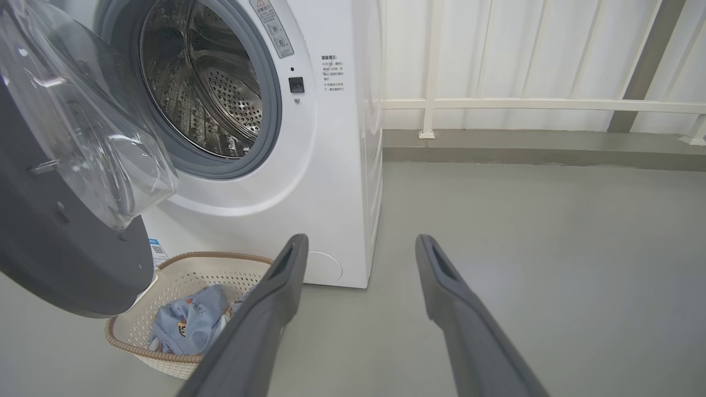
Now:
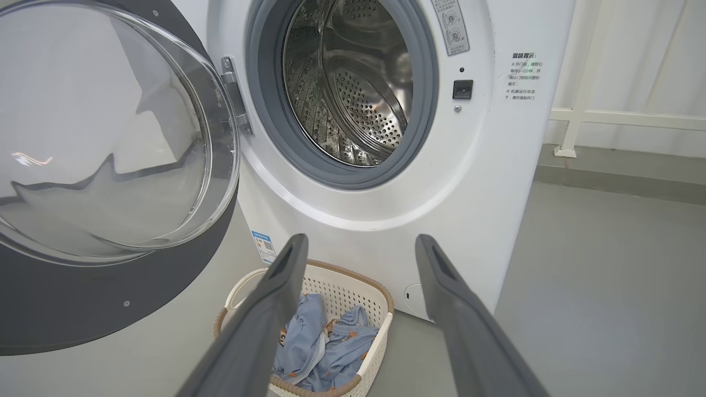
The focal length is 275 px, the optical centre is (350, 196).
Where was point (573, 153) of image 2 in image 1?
[432, 135]
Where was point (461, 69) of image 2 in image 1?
[291, 69]
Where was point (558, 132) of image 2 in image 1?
[420, 119]
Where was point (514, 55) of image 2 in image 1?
[322, 57]
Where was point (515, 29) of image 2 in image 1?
[319, 38]
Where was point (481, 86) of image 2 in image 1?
[309, 81]
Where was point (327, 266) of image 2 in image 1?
[222, 255]
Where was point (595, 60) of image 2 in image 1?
[437, 57]
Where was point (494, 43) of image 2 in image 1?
[307, 48]
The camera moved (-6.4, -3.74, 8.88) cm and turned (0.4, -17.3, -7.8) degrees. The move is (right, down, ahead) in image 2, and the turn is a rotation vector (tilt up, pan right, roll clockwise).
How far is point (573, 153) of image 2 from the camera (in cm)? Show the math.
In image 1: (432, 135)
Lens distortion: too large to triangulate
Depth by eye ≈ 98.3 cm
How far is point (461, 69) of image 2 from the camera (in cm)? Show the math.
In image 1: (291, 69)
Lens distortion: small
Corrected for the turn = (291, 69) rotated by (-0.4, 17.3, 7.8) degrees = (392, 71)
Shift in x = 392 − 461 = -69 px
Pixels from centre = 392 − 350 = 42 px
Depth = (focal length × move right − pixels from centre × move ahead) ÷ shift = (275 × (-6.4) − 42 × 8.88) ÷ (-69) = (-1760 − 372.96) ÷ (-69) = -2132.96 ÷ (-69) = 30.9 cm
